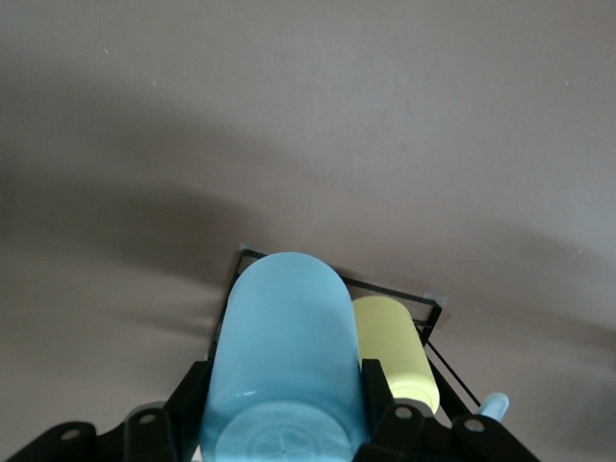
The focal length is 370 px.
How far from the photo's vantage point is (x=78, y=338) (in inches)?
14.33

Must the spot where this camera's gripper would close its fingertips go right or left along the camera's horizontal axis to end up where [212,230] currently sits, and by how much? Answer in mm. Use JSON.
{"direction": "left", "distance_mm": 83}

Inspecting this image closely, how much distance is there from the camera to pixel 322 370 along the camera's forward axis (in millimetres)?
128

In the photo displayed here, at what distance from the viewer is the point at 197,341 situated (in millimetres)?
388

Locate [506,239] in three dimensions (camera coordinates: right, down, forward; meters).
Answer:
(0.218, 0.004, 0.412)

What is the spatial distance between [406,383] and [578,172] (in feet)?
1.03

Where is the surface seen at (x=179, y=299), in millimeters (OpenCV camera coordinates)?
(-130, 64, 369)

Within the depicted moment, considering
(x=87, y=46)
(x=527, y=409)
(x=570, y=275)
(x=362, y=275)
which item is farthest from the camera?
(x=527, y=409)

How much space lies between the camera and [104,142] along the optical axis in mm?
311

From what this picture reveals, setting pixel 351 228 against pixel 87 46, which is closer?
pixel 87 46

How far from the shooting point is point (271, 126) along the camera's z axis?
1.083 ft

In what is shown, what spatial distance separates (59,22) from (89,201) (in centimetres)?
13.8

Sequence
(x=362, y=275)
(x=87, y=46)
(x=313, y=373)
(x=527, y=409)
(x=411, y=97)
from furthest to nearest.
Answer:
1. (x=527, y=409)
2. (x=362, y=275)
3. (x=411, y=97)
4. (x=87, y=46)
5. (x=313, y=373)

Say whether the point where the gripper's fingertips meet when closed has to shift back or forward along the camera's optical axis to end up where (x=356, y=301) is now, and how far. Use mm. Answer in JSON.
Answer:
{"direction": "forward", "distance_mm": 159}

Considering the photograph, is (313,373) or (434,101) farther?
(434,101)

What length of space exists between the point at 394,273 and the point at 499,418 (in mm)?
160

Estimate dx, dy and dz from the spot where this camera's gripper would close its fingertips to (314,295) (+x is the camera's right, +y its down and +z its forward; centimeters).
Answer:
(1.2, -3.5, 0.6)

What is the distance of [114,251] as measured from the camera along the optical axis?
342 millimetres

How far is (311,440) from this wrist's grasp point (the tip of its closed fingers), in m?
0.04

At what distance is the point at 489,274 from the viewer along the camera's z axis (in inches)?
16.72

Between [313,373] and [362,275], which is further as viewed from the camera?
[362,275]

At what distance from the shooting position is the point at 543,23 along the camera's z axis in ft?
1.12

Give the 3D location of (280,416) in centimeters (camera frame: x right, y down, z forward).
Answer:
(-1.0, 5.8, 11.8)

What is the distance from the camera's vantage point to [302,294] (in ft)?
0.55

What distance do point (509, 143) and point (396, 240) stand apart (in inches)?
5.89

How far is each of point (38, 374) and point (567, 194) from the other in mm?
585

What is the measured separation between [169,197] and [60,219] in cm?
9.6
